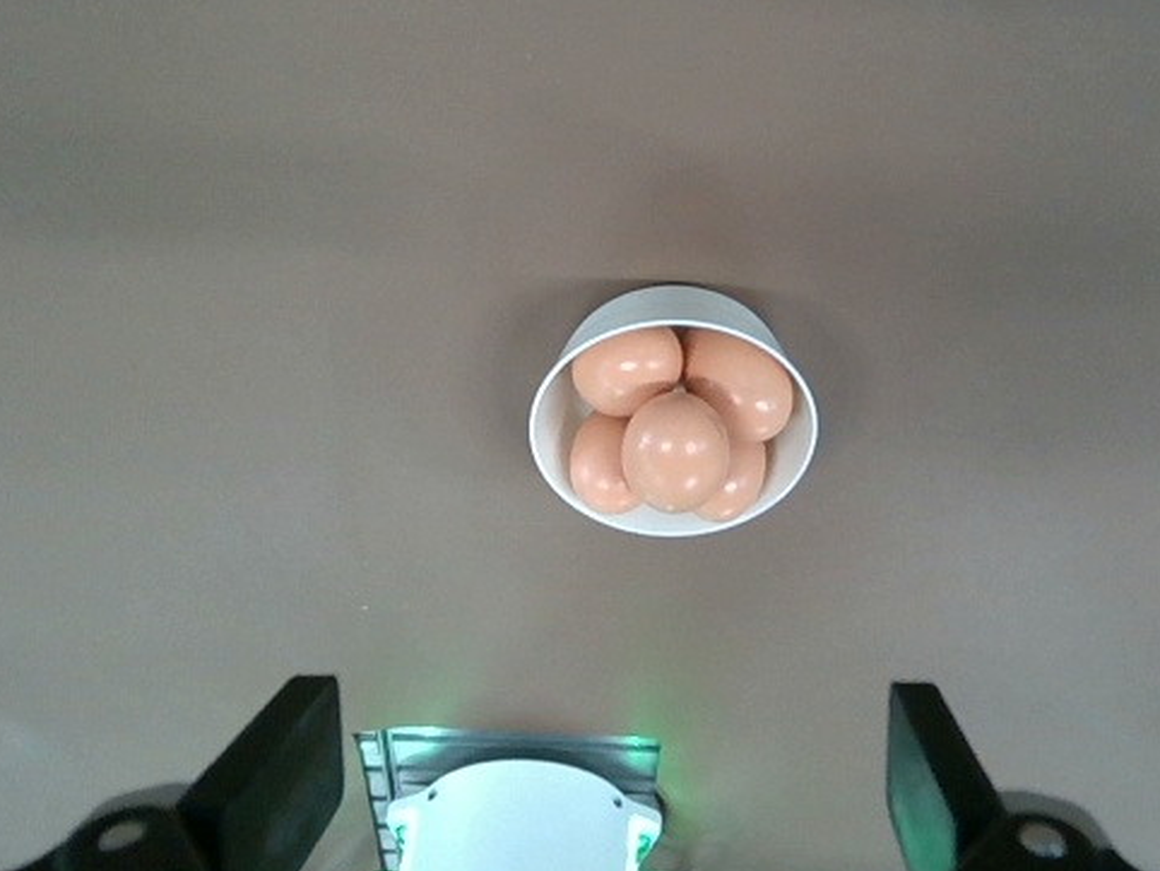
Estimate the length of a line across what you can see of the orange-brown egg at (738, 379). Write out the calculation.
Real span ≈ 3.1 cm
Endpoints: (710, 406), (766, 353)
Apparent span = √((766 − 710)² + (406 − 353)²) = 77 px
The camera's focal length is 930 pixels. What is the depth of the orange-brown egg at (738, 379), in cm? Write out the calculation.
Distance = focal length × real span ÷ apparent span = 930 × 3.1 ÷ 77 = 37.4 cm
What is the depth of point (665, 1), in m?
0.325
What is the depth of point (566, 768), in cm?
60.6
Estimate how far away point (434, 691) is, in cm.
56.7
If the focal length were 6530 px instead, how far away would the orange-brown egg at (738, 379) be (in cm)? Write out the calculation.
Distance = focal length × real span ÷ apparent span = 6530 × 3.1 ÷ 77 = 262.9 cm
